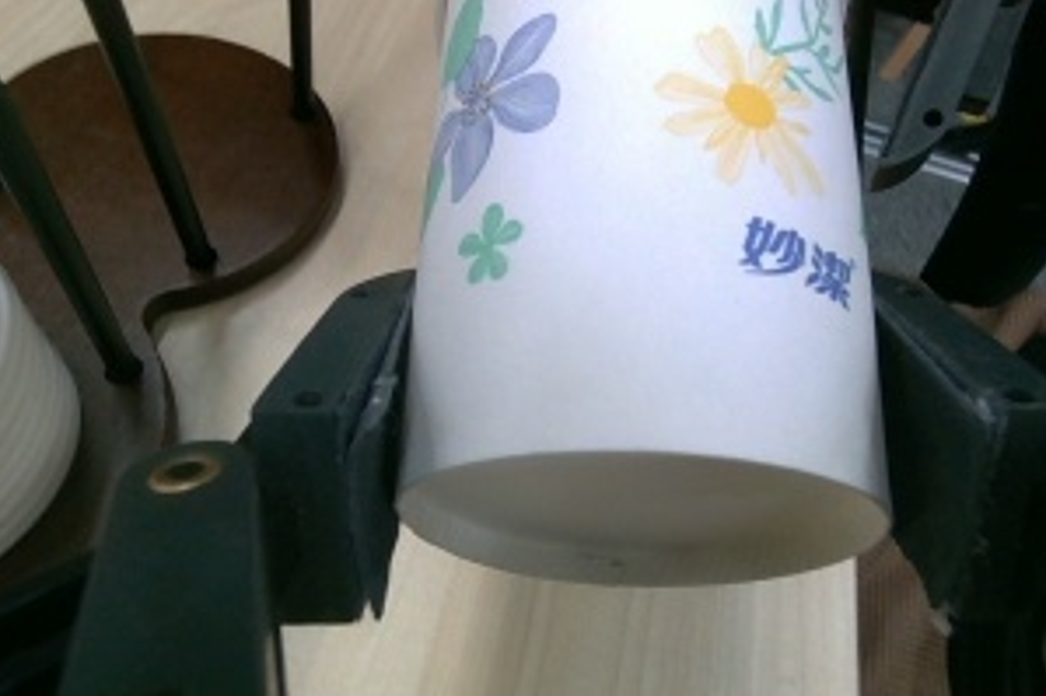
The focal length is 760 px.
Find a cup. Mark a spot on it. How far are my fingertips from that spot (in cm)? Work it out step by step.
Where the fingertips would meet: at (621, 327), depth ≈ 11.4 cm
Cup: at (638, 208), depth ≈ 6.9 cm
Forward = object depth - fingertip depth = 6.9 - 11.4 = -4.5 cm
Right of the fingertips ≈ -0.2 cm
Down from the fingertips ≈ -1.4 cm
Total distance = sqrt(forward^2 + right^2 + down^2) = sqrt((-4.5)^2 + (-0.2)^2 + (-1.4)^2) = 4.7 cm
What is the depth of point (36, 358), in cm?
15.7
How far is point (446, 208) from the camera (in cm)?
8.0
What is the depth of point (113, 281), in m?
0.204
